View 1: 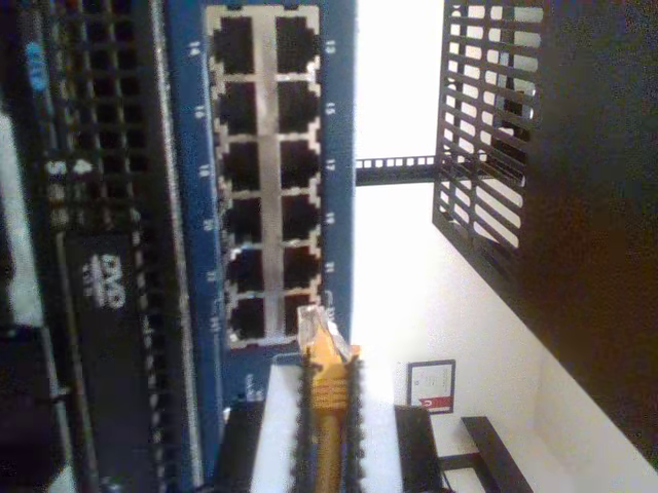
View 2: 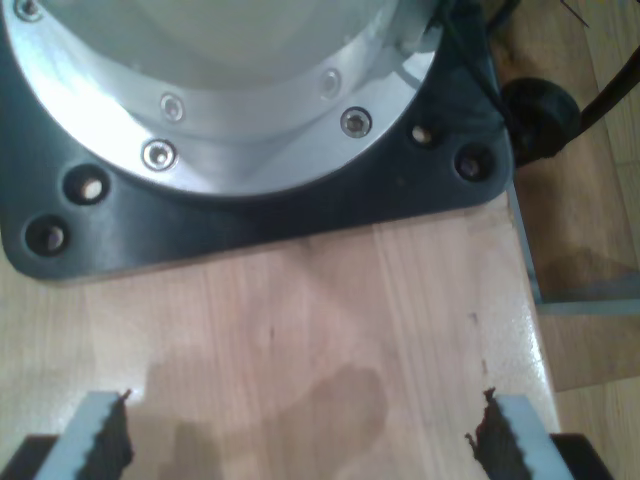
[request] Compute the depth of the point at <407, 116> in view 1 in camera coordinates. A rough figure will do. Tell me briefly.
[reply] That's 148 cm.
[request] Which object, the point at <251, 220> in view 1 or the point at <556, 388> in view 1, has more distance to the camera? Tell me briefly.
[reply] The point at <556, 388> in view 1 is the farther one.
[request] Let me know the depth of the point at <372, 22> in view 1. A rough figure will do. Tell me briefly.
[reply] That's 138 cm.
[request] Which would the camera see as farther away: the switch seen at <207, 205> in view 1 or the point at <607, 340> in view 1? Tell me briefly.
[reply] The more distant is the point at <607, 340> in view 1.
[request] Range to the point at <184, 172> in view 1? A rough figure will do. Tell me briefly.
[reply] It's roughly 15 cm from the lens.
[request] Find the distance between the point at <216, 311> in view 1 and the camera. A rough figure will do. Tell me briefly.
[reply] It's 17 cm away.
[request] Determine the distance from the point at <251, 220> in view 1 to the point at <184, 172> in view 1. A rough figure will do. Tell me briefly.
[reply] Straight line: 2 cm.
